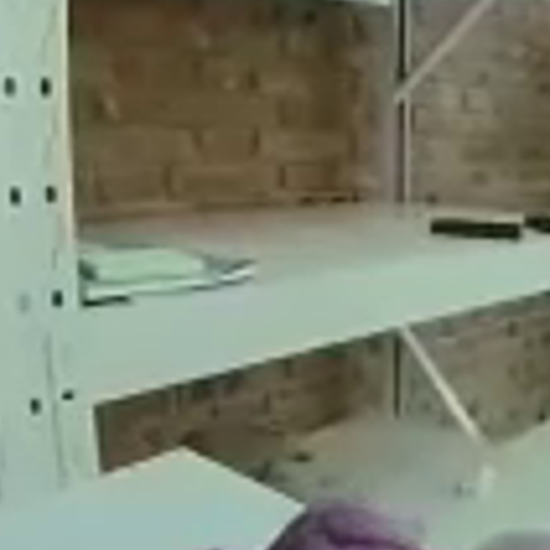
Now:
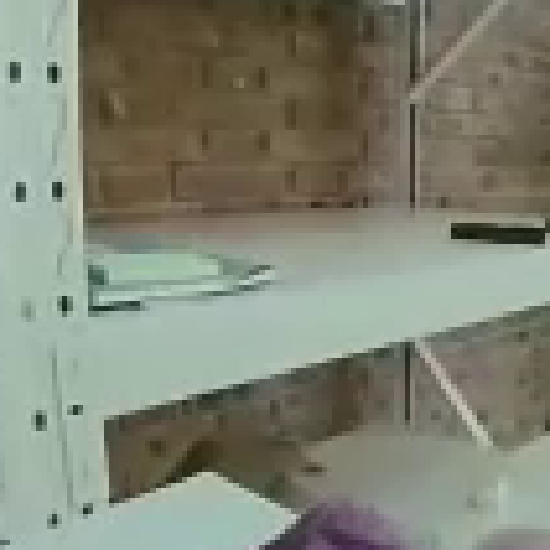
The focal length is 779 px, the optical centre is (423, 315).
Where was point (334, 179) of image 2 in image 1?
[323, 175]
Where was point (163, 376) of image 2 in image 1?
[153, 365]
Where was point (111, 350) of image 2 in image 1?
[102, 340]
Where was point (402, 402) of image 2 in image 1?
[391, 392]
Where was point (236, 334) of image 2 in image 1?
[221, 325]
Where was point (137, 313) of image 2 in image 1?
[126, 307]
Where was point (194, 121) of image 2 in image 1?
[186, 121]
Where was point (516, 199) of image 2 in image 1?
[503, 194]
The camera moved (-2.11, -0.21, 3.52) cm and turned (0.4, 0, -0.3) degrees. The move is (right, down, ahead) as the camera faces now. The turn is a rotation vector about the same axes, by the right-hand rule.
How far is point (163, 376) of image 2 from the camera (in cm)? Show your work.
In image 1: (153, 365)
Lens distortion: too large to triangulate
Estimated depth ≈ 45.6 cm
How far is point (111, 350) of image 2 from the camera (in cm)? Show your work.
In image 1: (102, 340)
Lens distortion: too large to triangulate
Estimated depth ≈ 42.8 cm
